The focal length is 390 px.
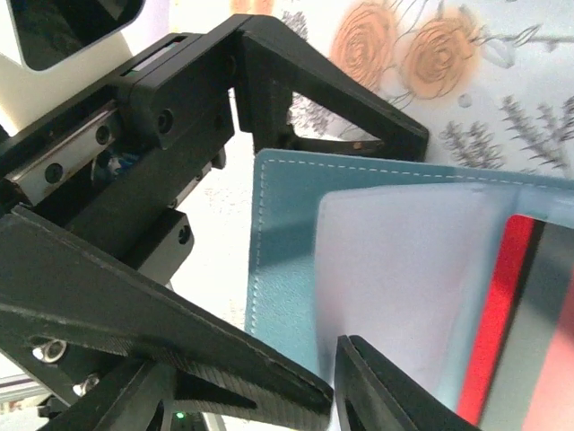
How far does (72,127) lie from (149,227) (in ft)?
0.138

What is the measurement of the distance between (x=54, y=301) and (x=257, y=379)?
0.041 metres

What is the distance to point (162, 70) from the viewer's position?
119 mm

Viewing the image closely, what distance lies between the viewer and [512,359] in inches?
4.57

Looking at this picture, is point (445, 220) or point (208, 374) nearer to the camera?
point (208, 374)

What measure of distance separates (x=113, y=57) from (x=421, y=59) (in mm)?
107

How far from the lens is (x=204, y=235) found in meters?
0.361

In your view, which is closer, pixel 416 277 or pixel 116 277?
pixel 116 277

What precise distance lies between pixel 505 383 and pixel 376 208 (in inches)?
2.71

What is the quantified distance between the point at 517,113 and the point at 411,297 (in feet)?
0.200

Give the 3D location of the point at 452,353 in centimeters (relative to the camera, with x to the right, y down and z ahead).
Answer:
(5.1, 4.3, 12.3)

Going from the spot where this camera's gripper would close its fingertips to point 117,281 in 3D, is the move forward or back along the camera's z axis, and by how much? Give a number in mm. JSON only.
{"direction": "back", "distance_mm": 21}

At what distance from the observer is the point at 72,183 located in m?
0.112

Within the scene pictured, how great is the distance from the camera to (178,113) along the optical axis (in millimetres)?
124

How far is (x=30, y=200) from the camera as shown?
0.096 metres

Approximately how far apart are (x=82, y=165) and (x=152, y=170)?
24 mm

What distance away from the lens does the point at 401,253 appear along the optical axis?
10.5cm

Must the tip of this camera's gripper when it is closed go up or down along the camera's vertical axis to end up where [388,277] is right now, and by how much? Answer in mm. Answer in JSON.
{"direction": "up", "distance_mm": 19}

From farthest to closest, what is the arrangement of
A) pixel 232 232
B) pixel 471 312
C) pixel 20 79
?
pixel 232 232, pixel 471 312, pixel 20 79

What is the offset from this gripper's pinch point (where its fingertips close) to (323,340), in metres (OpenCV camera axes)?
(0.016, -0.003, 0.005)

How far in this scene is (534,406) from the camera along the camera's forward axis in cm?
11.4

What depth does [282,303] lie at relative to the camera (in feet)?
0.349

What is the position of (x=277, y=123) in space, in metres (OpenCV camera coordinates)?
(-0.004, -0.038, 0.160)

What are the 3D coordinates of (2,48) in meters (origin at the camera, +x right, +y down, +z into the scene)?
(-0.064, -0.037, 0.080)

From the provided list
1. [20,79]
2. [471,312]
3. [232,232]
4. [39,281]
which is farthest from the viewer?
[232,232]

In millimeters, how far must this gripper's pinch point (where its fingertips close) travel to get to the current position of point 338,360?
19

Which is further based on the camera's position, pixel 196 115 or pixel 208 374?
pixel 196 115
